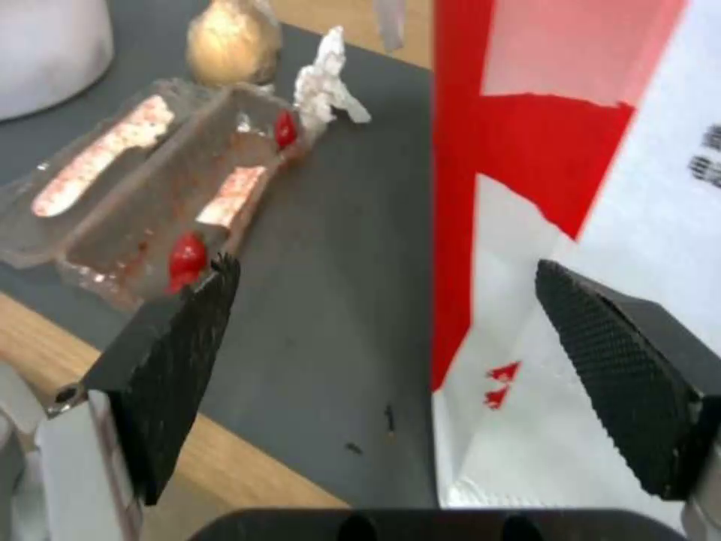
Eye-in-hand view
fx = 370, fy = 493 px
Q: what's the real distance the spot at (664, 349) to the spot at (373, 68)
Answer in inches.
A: 16.9 inches or so.
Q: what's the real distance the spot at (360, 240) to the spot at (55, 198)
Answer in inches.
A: 9.3 inches or so.
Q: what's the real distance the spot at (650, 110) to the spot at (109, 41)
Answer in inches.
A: 19.2 inches or so.
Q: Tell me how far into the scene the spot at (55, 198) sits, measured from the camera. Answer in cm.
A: Roughly 28.0 centimeters.
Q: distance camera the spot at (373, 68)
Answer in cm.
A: Close to 45.3 centimeters.
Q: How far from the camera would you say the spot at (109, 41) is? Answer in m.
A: About 0.394 meters.
